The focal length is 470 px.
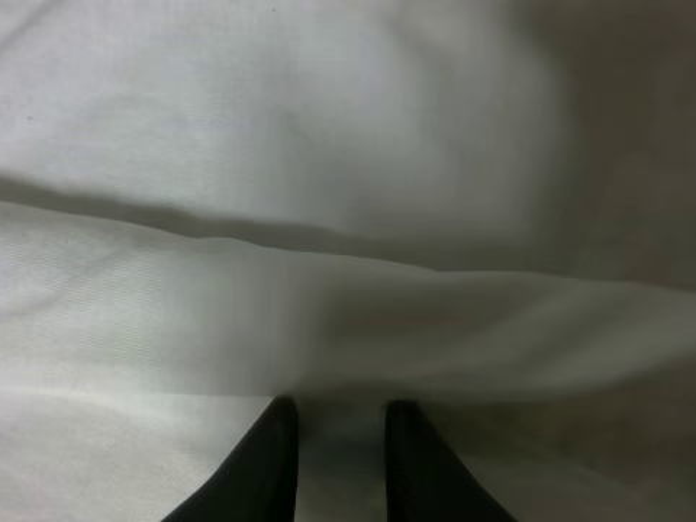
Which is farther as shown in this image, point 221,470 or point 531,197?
point 531,197

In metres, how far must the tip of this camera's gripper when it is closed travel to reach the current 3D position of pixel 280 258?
0.04

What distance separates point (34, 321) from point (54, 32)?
0.07 meters

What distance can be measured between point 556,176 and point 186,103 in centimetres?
8.1

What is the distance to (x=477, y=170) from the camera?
0.318 ft

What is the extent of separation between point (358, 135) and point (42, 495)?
4.32 inches

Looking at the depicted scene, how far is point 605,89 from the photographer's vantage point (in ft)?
0.31

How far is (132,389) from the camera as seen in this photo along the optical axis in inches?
4.15

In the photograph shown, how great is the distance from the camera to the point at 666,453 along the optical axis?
9.0 centimetres

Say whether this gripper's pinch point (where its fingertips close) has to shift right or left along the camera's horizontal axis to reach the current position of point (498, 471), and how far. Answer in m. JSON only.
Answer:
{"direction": "right", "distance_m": 0.031}

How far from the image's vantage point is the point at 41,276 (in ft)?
0.36

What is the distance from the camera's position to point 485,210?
9.7 cm

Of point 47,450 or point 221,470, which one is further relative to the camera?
point 47,450

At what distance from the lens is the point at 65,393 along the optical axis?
4.23 inches

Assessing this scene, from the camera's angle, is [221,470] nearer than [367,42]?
Yes

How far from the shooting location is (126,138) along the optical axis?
0.352ft

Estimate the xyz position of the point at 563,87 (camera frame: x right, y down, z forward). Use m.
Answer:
(0.044, -0.035, 0.095)

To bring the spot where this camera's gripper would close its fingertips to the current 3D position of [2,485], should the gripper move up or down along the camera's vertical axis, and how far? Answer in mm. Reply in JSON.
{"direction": "down", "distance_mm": 19}

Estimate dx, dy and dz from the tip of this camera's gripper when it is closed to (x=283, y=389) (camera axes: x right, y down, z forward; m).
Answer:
(-0.012, -0.007, 0.005)

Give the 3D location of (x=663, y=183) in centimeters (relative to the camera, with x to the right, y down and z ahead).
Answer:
(6.1, -1.5, 9.2)

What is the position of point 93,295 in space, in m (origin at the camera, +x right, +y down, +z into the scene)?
(-0.059, 0.008, 0.107)

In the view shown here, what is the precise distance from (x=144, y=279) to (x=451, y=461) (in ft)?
0.25

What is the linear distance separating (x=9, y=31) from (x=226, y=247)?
0.254 ft

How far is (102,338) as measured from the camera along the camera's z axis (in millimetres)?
107
